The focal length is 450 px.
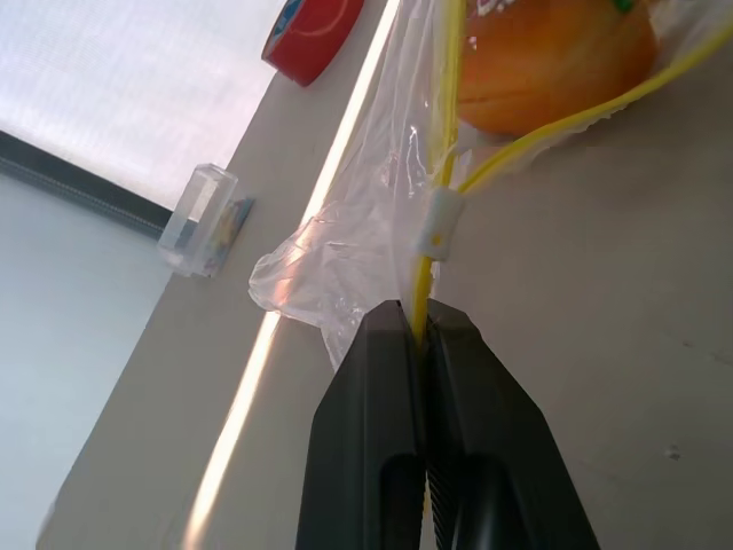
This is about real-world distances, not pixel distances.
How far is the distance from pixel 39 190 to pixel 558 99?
829 mm

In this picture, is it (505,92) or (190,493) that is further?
(190,493)

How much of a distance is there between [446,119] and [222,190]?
350 mm

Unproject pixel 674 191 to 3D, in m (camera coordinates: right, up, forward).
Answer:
(0.076, 0.022, 0.110)

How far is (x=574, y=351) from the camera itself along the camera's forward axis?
0.113 m

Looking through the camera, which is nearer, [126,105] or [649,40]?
[649,40]

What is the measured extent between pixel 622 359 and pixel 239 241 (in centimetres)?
35.3

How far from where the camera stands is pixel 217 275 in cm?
42.5

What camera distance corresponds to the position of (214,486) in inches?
10.00

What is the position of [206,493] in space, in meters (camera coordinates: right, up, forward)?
(-0.092, -0.123, 0.259)

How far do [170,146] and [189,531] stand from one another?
67.9 cm

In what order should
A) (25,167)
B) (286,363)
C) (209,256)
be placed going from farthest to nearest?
(25,167) > (209,256) > (286,363)

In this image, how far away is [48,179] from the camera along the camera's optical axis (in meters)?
0.703

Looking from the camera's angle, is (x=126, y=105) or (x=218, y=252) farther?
(x=126, y=105)

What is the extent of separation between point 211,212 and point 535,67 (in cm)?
33.6

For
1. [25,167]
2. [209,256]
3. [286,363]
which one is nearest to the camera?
[286,363]

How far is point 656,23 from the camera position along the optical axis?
131 millimetres

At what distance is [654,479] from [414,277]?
63 millimetres

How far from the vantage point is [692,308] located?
0.317 feet

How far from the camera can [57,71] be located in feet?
2.215

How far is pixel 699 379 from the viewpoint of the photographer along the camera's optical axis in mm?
90

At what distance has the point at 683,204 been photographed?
10.7 centimetres

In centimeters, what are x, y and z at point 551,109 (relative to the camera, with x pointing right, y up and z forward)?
(5.8, 5.3, 13.8)
